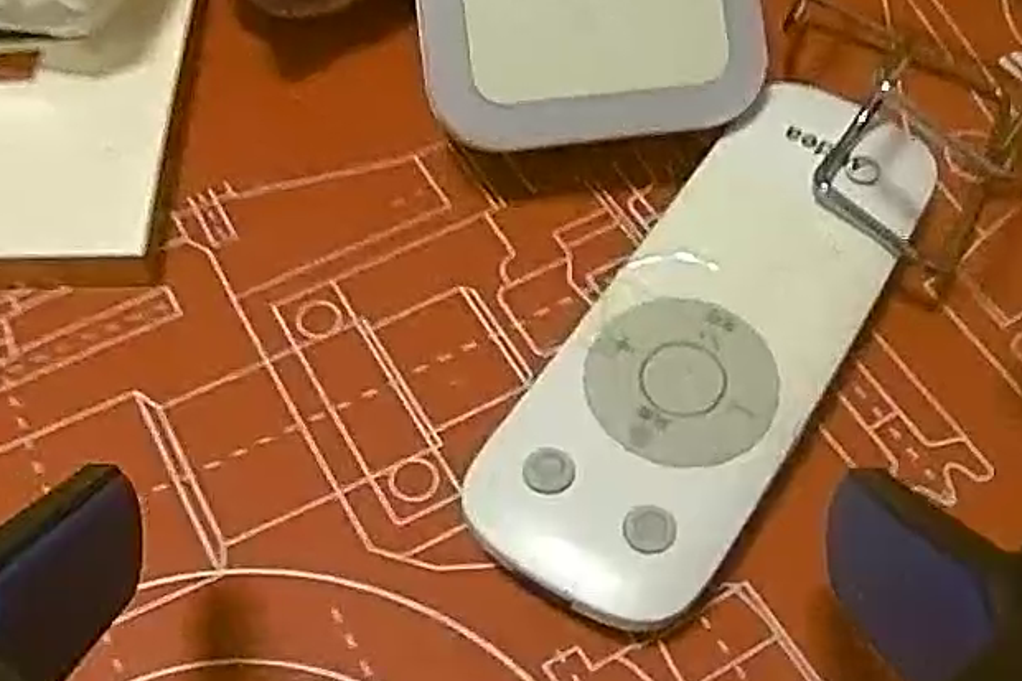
narrower than 3 inches, the white remote? Return JSON.
Answer:
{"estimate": true}
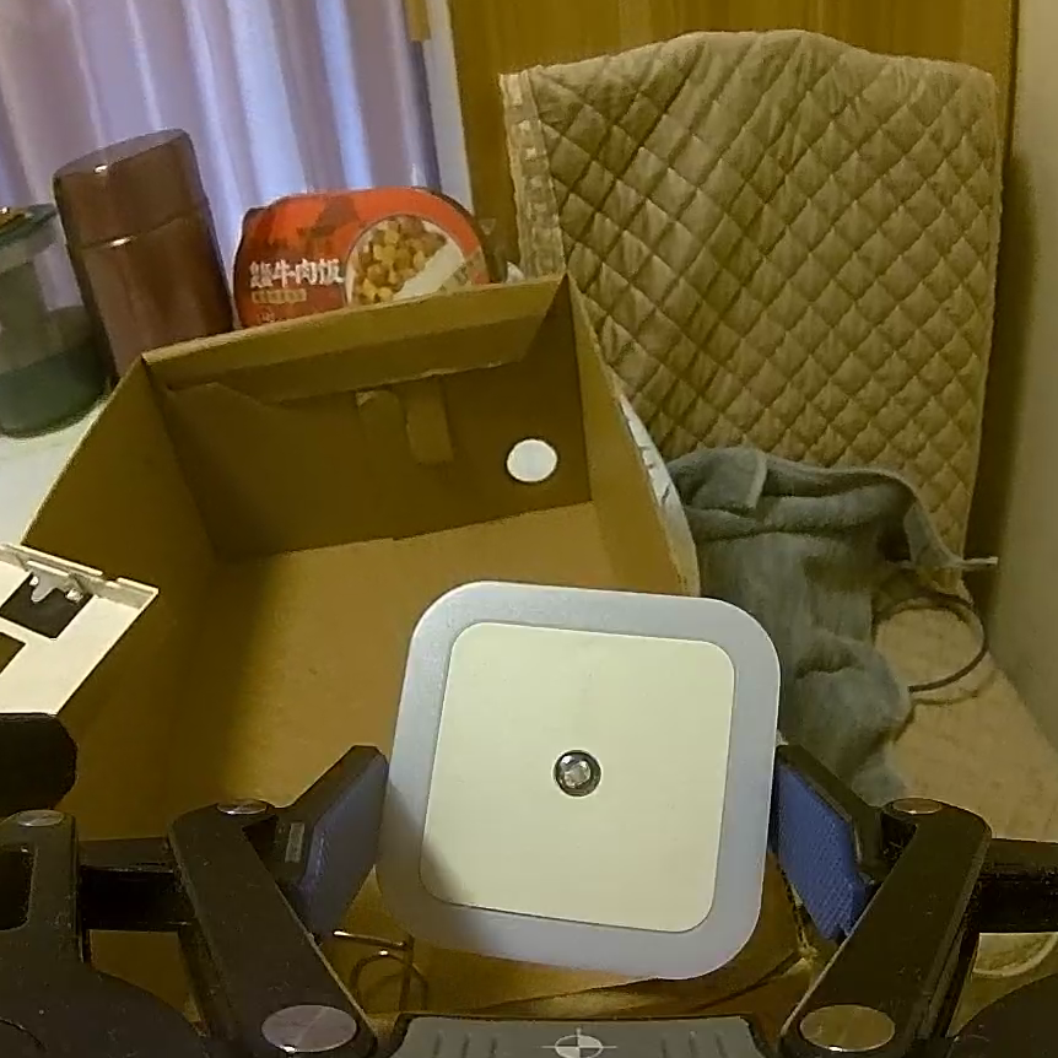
narrower than 1 inch, the white square box near x=582, y=760? Return JSON.
Answer:
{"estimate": false}
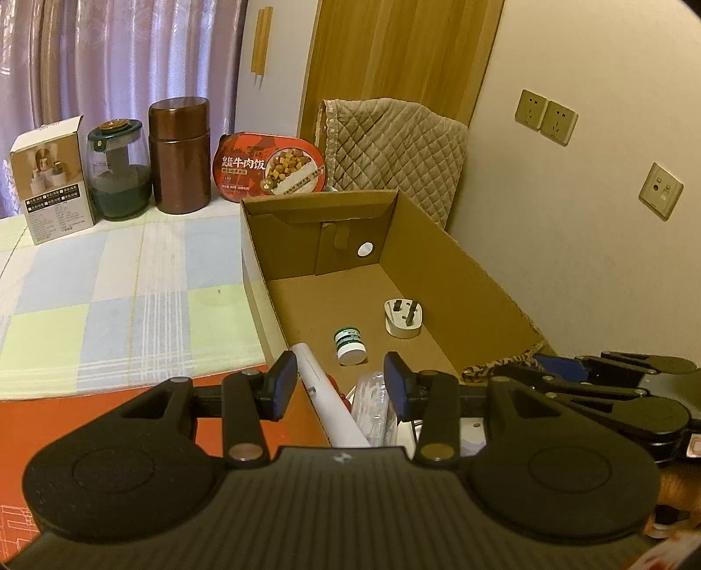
narrower than 1 inch, the white plug? Return JSON.
Answer:
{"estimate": false}
